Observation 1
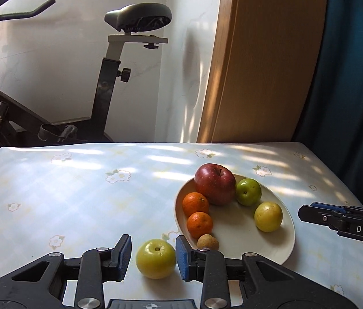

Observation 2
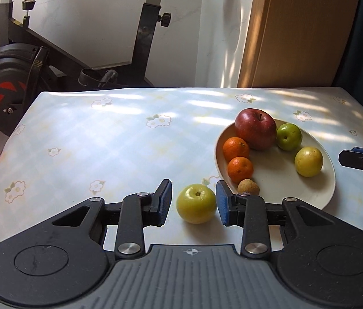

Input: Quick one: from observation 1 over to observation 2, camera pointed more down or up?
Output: down
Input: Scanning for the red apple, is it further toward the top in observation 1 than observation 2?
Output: no
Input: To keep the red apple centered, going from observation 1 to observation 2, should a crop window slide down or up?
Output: up
